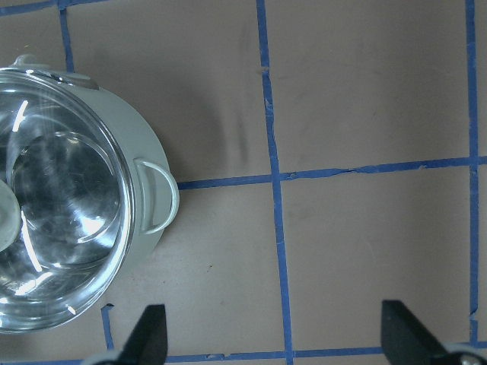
Fingertips to the pot seen at column 149, row 163, what's the distance?
21.2 cm
